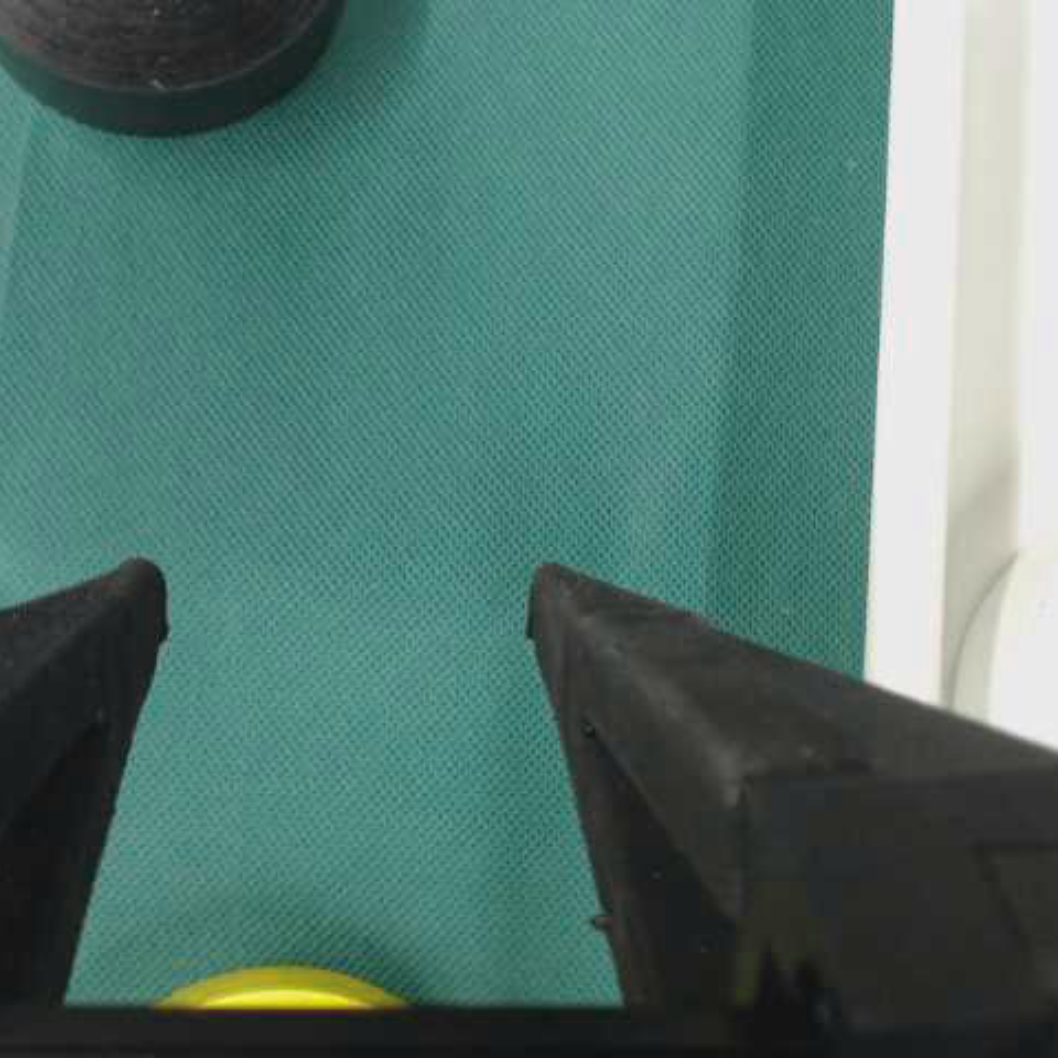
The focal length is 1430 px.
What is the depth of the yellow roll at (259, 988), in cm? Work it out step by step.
Real size ≈ 3.3 cm
Opposite edges: (177, 988), (382, 988)
Size in pixels = 382 - 177 = 205 px
Distance from the camera = focal length × real size / size in pixels = 1430 × 3.3 / 205 = 23.0 cm
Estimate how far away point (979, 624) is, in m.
0.242
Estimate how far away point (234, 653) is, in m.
0.240
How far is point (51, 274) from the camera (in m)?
0.246
